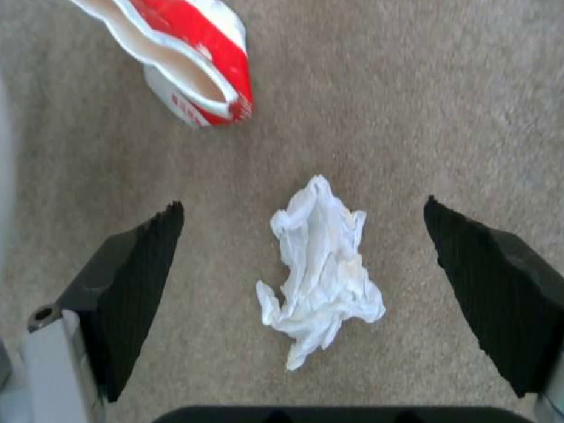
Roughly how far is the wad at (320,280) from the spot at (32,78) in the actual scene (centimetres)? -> 34.1 cm
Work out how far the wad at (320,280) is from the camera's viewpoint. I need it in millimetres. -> 216 mm
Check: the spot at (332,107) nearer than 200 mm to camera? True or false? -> False
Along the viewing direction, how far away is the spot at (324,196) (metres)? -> 0.225 m
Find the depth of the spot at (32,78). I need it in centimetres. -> 31.1 cm
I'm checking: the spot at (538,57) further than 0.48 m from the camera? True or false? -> False
